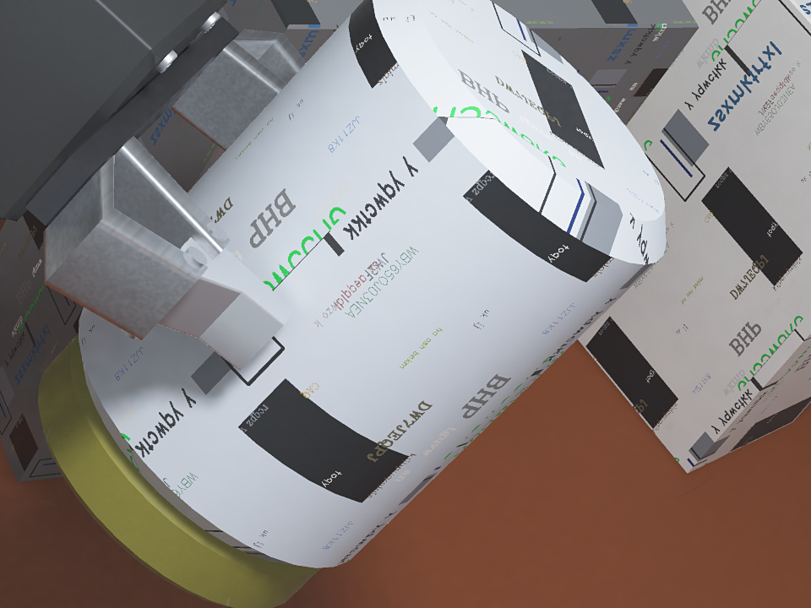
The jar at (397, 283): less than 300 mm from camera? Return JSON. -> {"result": false}
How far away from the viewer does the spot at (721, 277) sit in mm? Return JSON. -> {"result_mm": 862}
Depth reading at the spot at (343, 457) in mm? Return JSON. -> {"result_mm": 507}
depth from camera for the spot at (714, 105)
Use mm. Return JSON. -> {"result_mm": 847}
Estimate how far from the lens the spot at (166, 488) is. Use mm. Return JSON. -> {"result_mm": 513}
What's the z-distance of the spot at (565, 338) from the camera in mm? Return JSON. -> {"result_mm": 509}
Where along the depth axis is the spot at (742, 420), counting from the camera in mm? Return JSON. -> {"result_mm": 883}
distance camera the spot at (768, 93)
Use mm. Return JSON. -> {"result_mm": 830}
